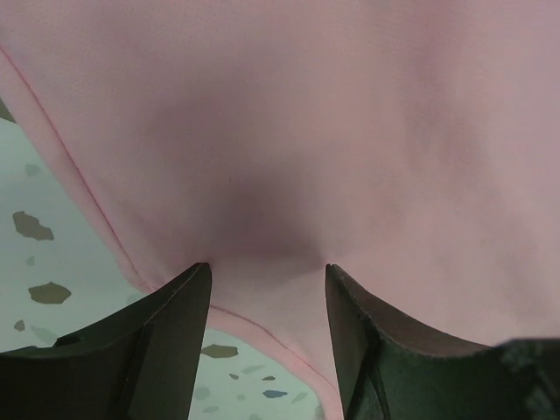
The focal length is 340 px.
depth of point (505, 350)
0.035m
What is the direct line distance between the hem seen at (87, 197) and point (381, 380)?
0.127m
What is the distance between the camera and the hem seen at (87, 197)?
0.136m
Estimate depth: point (41, 127).
0.120m
From this vantage point, how far off is point (430, 108)?
0.127m
